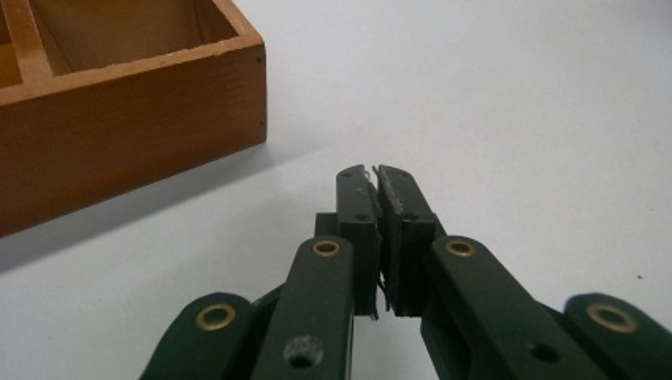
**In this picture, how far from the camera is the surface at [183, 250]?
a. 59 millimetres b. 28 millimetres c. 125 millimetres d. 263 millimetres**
c

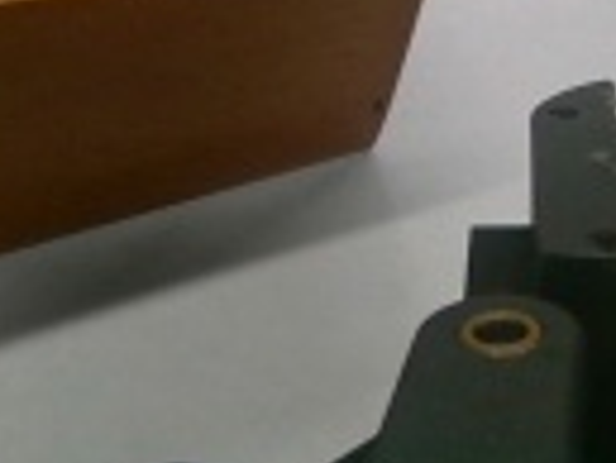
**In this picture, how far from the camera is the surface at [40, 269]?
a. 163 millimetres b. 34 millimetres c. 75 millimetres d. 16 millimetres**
a

